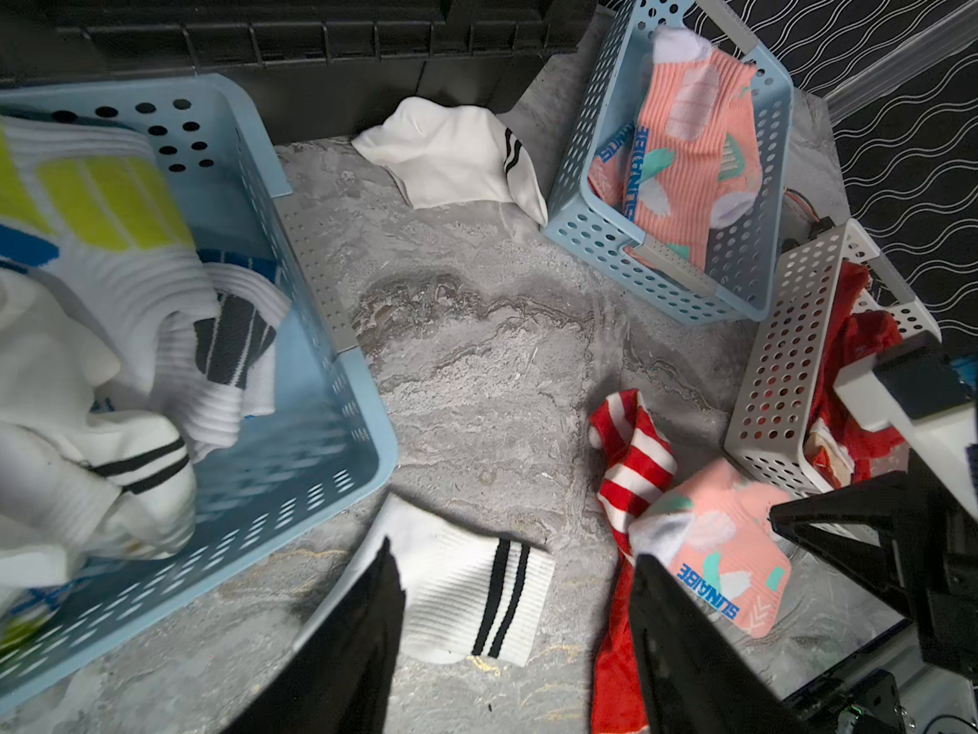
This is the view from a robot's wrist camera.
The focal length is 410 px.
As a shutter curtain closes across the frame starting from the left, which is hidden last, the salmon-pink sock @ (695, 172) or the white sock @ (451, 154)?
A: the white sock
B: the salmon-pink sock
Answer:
B
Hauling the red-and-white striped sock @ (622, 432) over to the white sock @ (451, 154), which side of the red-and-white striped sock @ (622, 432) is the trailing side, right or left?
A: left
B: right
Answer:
B
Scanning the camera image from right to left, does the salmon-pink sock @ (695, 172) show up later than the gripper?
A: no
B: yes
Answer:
A
